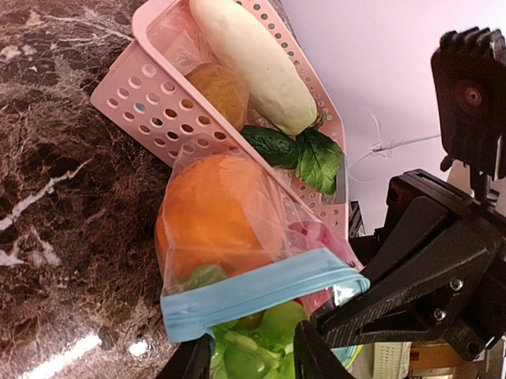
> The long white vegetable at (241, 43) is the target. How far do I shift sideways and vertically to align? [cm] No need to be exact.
1 centimeter left and 12 centimeters up
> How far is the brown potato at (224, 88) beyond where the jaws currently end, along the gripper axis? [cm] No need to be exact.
approximately 15 centimeters
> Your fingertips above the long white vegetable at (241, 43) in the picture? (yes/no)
no
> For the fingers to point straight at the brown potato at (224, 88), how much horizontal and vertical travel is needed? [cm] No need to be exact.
2 centimeters left and 8 centimeters up
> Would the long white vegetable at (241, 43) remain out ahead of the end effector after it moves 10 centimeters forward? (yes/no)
yes
